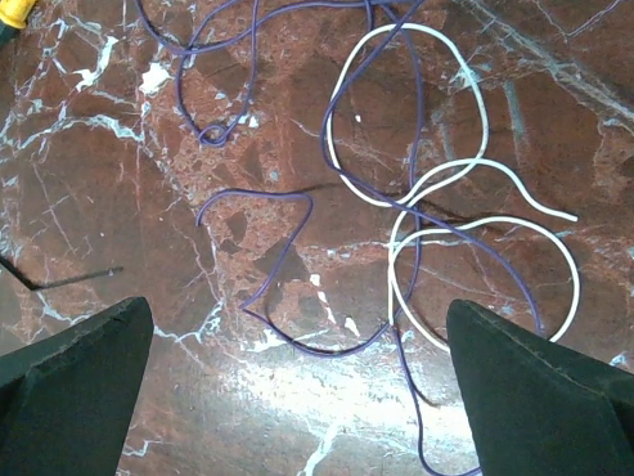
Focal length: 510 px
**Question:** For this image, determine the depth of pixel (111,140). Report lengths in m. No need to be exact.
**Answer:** 0.30 meters

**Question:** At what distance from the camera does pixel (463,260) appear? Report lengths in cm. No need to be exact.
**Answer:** 23 centimeters

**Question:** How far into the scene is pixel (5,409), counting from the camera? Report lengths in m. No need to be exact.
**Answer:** 0.08 meters

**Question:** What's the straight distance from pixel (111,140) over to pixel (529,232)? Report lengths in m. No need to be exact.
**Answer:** 0.24 meters

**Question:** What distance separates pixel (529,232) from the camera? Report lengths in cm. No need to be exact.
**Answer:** 22 centimeters

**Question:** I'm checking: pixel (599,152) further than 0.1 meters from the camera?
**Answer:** Yes

